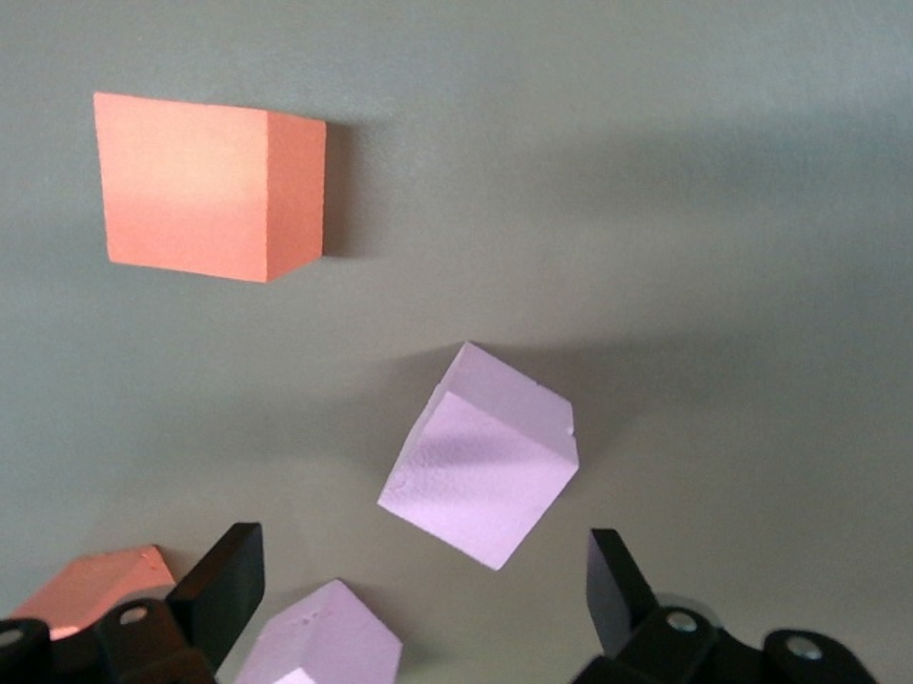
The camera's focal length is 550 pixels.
In camera coordinates, the pink block at pixel <487, 459> has a depth of 22 cm.
The in-plane displacement between the gripper axis and the pink block at pixel <487, 459> amounts to 2 cm to the right and 1 cm up.
